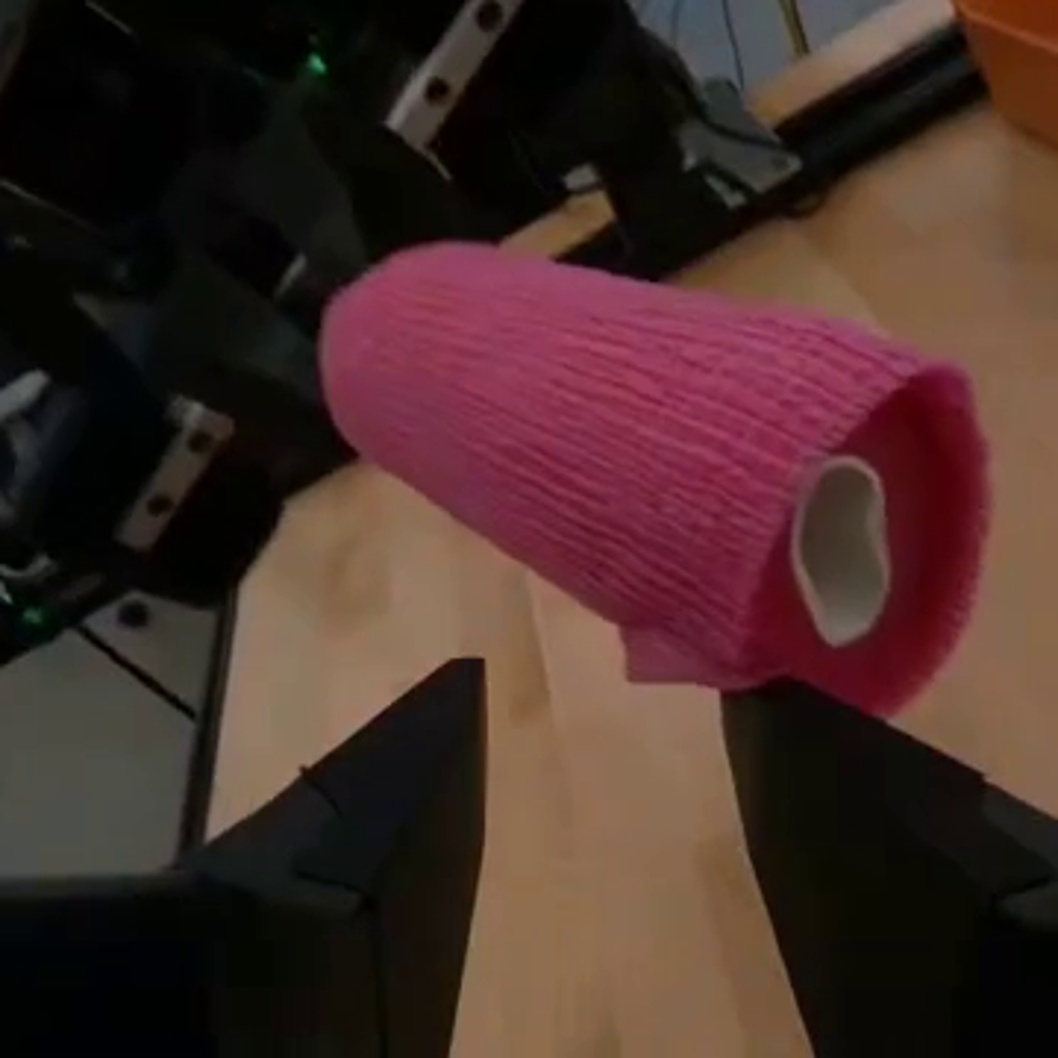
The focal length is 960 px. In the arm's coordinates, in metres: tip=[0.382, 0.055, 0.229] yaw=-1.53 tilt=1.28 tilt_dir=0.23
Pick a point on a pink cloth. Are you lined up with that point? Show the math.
Pink cloth: at (609, 412)
Spot straight below the gripper: below the image
Error right in the image ≈ 0.014 m
Error up in the image ≈ 0.015 m
Image right, in the arm's axes = (cos(yaw), sin(yaw)) = (cos(-1.53), sin(-1.53)) = (0.041, -0.999)
Image up, in the arm's axes = (-sin(yaw), cos(yaw)) = (0.999, 0.041)
Move = error right × image right + error up × image up = 0.014 × (0.041, -0.999) + 0.015 × (0.999, 0.041) = (0.016, -0.013) m
Target = tip + move = (0.382, 0.055) + (0.016, -0.013) = (0.398, 0.042) m
Distance to move = √(0.016² + (-0.013)²) = 0.021 m
Lined up (within 0.02 m)? 0.021 ≥ 0.02, so no
